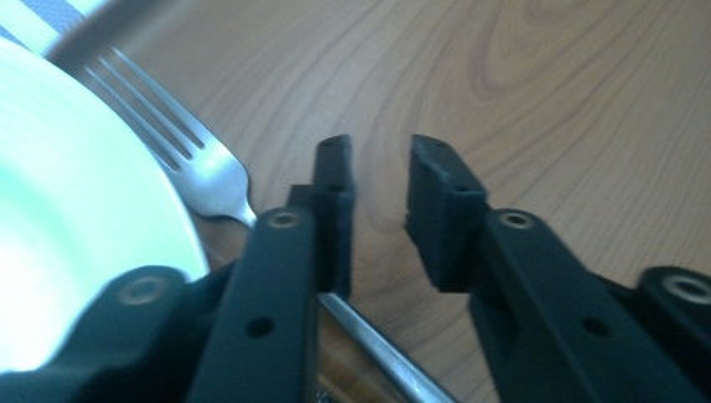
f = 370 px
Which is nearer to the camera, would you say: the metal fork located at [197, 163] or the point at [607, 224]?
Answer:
the metal fork located at [197, 163]
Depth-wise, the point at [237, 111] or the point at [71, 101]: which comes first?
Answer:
the point at [71, 101]
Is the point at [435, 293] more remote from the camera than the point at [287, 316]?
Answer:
yes
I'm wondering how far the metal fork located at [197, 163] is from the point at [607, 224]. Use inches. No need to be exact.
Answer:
approximately 7 inches
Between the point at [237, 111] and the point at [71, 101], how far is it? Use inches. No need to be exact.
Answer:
approximately 2 inches
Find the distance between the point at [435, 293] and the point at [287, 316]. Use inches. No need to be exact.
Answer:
approximately 4 inches
